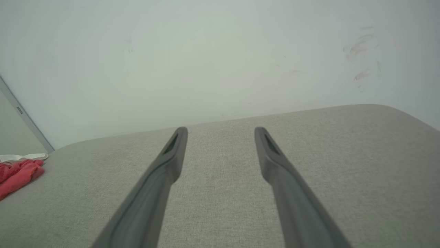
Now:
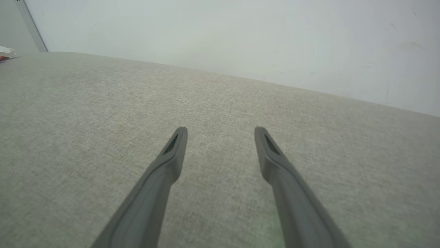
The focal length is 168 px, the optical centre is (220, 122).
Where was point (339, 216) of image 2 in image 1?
[241, 169]
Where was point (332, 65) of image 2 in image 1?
[257, 96]
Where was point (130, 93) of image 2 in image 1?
[149, 155]
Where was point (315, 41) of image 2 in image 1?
[241, 87]
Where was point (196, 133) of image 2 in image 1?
[188, 161]
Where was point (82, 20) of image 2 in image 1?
[80, 114]
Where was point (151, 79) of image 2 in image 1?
[155, 143]
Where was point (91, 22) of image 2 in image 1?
[88, 114]
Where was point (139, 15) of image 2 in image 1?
[126, 101]
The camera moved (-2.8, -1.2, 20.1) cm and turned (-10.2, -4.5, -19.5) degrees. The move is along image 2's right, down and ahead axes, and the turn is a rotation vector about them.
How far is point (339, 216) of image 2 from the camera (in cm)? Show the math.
In image 1: (241, 169)
Lens distortion: small
Without the rotation = (241, 169) rotated by (10.2, 4.5, 19.5) degrees = (242, 145)
Shift in x = 242 - 339 = -97 px
Pixels from centre = 242 - 220 = 22 px
Depth = (focal length * move right - pixels from centre * move ahead) / shift = (168 * (-2.8) - 22 * 20.1) / (-97) = (-470.4 - 442.2) / (-97) = -912.6 / (-97) = 9.4 cm
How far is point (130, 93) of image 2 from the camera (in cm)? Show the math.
In image 1: (149, 155)
Lens distortion: small
Without the rotation = (149, 155) rotated by (10.2, 4.5, 19.5) degrees = (163, 102)
Shift in x = 163 - 130 = 33 px
Pixels from centre = 163 - 220 = -57 px
Depth = (focal length * move right - pixels from centre * move ahead) / shift = (168 * (-2.8) - (-57) * 20.1) / 33 = (-470.4 - (-1145.7)) / 33 = 675.3 / 33 = 20.5 cm
